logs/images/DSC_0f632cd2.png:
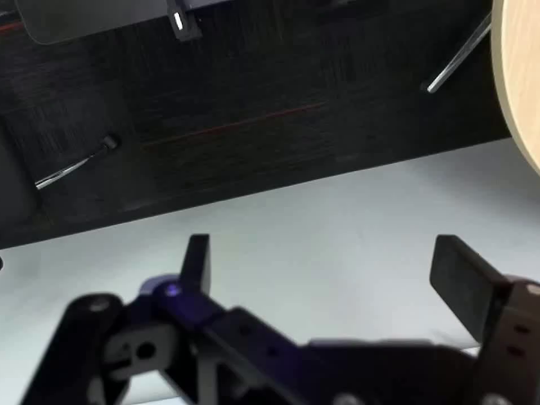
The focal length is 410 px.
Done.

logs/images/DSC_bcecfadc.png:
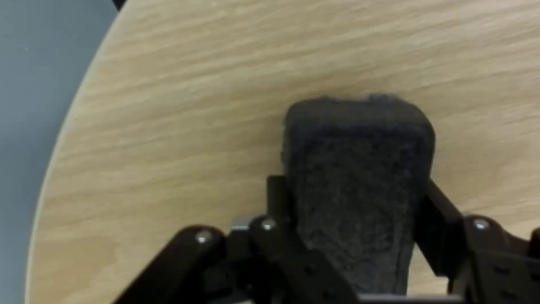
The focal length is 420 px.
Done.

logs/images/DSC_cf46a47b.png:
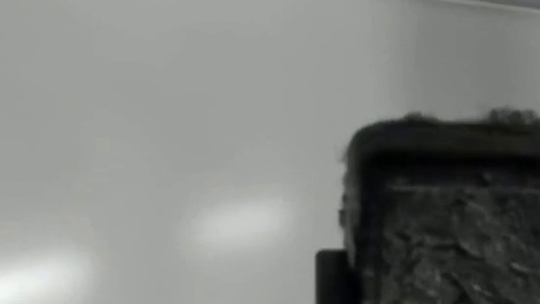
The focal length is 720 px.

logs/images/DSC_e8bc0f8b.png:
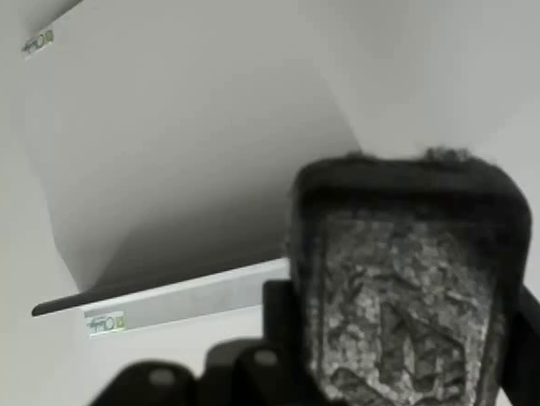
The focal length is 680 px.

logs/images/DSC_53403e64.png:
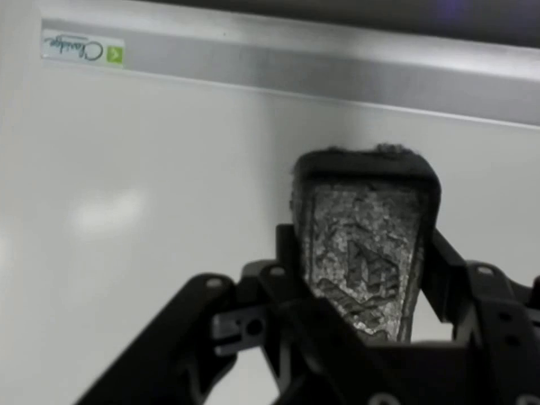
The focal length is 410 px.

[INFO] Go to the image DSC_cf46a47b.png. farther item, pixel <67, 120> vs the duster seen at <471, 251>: pixel <67, 120>
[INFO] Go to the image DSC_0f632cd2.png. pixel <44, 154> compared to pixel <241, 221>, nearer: pixel <241, 221>
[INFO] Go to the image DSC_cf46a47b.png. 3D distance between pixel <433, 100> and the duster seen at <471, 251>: 14 centimeters
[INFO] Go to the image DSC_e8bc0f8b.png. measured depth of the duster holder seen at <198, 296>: 48 centimeters
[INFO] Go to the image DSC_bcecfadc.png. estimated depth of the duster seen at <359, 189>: 14 centimeters
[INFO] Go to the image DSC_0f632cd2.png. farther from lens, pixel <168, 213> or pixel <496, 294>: pixel <168, 213>
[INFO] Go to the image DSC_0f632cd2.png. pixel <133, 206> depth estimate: 143 centimeters
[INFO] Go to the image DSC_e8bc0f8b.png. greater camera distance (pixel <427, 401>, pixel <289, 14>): pixel <289, 14>
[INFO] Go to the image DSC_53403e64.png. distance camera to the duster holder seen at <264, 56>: 22 centimeters
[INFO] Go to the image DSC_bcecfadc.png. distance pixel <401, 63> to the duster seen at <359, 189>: 5 centimeters
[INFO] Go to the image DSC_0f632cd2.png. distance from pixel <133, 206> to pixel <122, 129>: 28 centimeters
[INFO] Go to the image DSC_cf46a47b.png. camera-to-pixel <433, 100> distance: 27 centimeters
